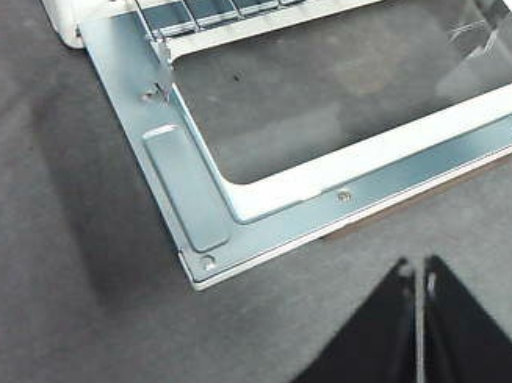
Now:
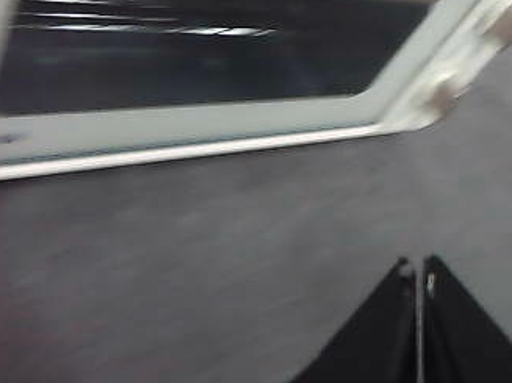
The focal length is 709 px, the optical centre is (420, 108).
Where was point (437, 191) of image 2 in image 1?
out of view
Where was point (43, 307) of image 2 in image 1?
[230, 116]
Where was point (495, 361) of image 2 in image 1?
on the gripper
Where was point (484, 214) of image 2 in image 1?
out of view
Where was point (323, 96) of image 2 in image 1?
out of view
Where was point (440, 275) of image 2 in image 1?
on the gripper
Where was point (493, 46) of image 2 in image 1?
out of view
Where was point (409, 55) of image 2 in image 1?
out of view
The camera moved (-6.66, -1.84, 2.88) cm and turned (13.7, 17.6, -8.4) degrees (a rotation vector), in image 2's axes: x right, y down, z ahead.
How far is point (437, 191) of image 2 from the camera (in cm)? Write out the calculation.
In image 1: out of view, so can't triangulate
Depth by eye ≈ 56.0 cm
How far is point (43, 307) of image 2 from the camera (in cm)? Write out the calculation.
In image 1: (230, 116)
Lens distortion: small
Without the rotation = (230, 116) rotated by (-13.7, -17.6, 8.4) degrees = (-57, 253)
Shift in x = -57 − 43 = -100 px
Pixels from centre = -57 − 420 = -477 px
Depth = (focal length × move right − pixels from centre × move ahead) ÷ shift = (709 × (-6.66) − (-477) × 2.88) ÷ (-100) = (-4721.94 − (-1373.76)) ÷ (-100) = -3348.18 ÷ (-100) = 33.5 cm
